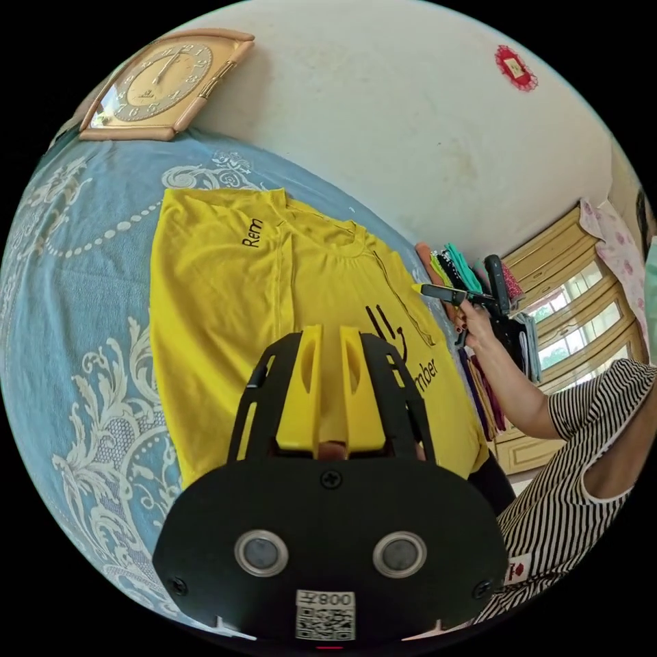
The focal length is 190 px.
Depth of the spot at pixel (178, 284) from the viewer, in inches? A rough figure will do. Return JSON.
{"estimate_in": 7}
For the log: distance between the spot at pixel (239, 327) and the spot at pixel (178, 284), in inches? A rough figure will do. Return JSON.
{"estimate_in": 4}
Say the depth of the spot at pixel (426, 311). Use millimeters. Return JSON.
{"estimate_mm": 709}
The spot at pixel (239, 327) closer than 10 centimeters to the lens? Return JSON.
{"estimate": false}
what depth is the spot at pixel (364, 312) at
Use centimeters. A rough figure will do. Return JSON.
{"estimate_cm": 43}
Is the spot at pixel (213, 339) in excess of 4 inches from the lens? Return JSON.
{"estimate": true}
